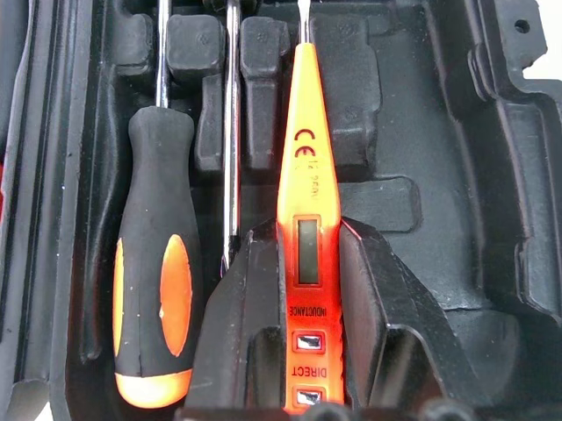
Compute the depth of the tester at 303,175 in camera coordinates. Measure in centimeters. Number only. 9.3
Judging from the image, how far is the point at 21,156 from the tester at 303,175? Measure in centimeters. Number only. 7.6
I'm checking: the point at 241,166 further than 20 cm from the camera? no
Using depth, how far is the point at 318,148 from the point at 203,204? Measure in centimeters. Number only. 4.0
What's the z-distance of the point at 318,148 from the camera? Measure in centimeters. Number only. 9.4
